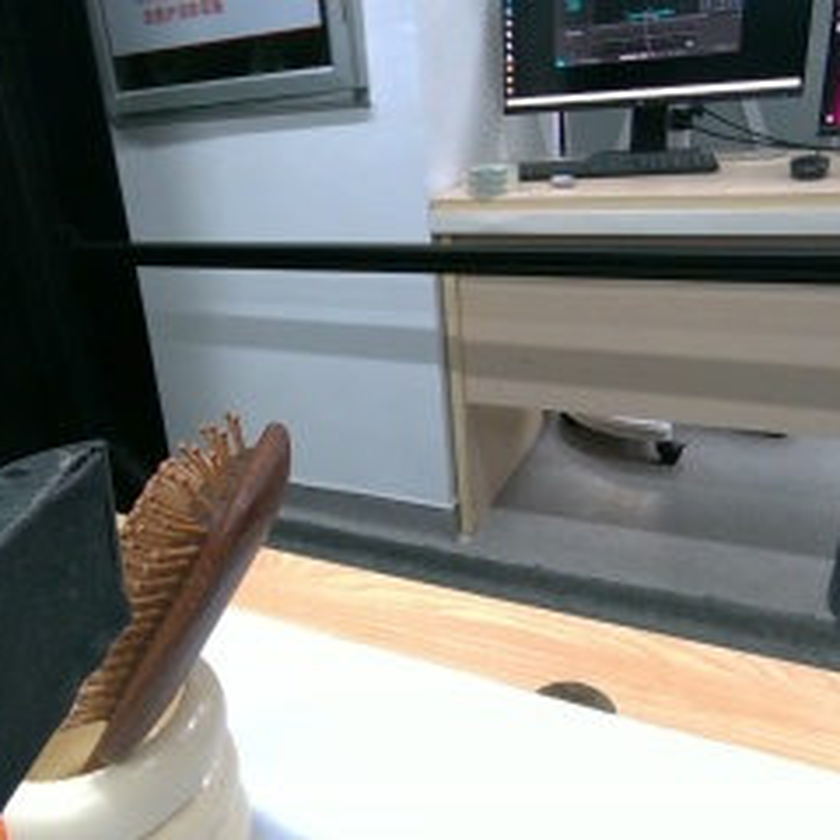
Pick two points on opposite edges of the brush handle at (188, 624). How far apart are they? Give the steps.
Actual size ≈ 12.7 cm
Opposite edges: (115, 760), (290, 437)
Apparent size = sqrt((290 - 115)^2 + (760 - 437)^2) = 367 px
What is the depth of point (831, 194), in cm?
115.0
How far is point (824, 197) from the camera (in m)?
1.136
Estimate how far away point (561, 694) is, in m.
0.444
